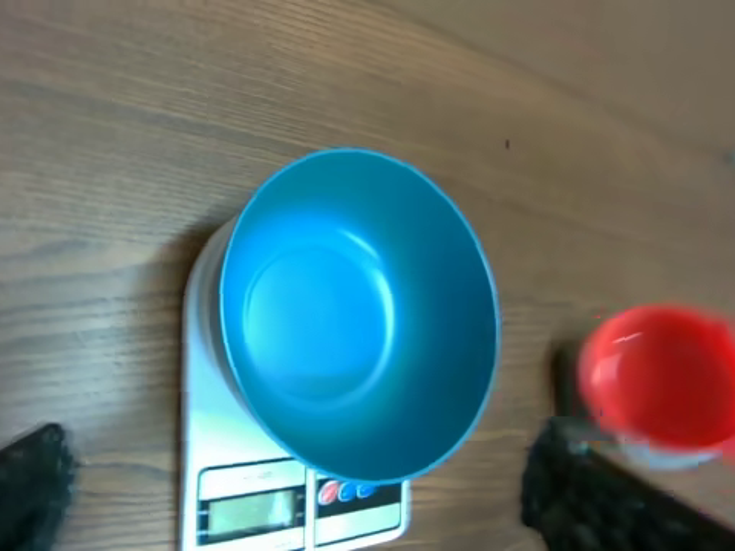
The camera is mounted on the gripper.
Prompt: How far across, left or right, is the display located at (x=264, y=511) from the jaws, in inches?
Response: Left by 1.0 in

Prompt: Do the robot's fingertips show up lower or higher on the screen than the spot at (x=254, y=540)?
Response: Higher

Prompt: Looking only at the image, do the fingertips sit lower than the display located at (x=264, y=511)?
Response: No

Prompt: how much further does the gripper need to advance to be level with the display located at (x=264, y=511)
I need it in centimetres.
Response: Approximately 12.5 cm

